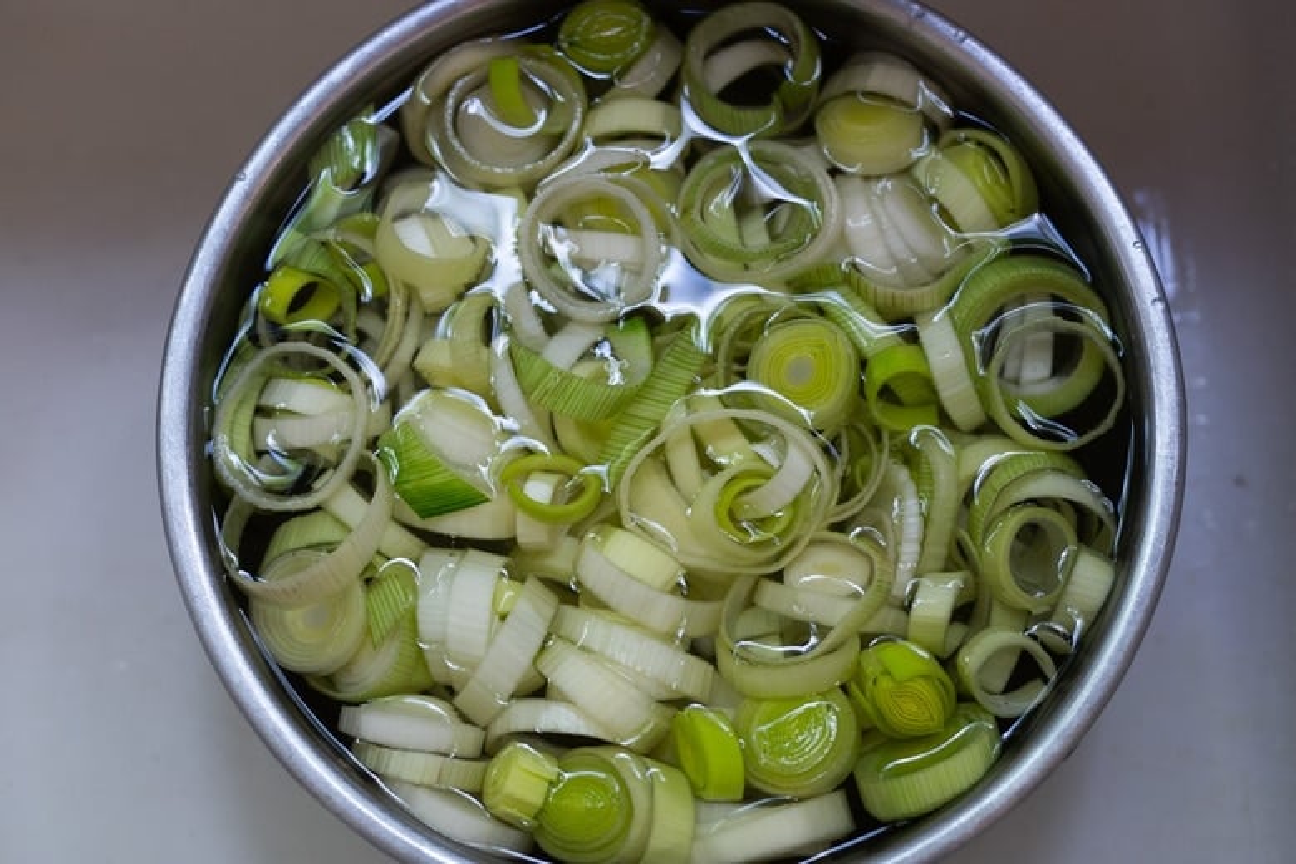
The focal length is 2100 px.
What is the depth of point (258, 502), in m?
0.438
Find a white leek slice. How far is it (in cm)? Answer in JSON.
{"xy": [637, 652], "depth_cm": 43.8}
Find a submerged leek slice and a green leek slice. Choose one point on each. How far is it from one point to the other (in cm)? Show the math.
Submerged leek slice: at (1072, 343), depth ≈ 44.9 cm
Green leek slice: at (926, 766), depth ≈ 43.0 cm
Gap in the image plane ≈ 9.4 cm
Depth gap = 44.9 - 43.0 = 1.9 cm
Straight-line distance = √(gap in the image plane² + depth gap²) = √(9.4² + 1.9²) = 9.6 cm
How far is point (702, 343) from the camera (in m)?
0.448
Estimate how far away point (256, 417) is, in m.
0.447
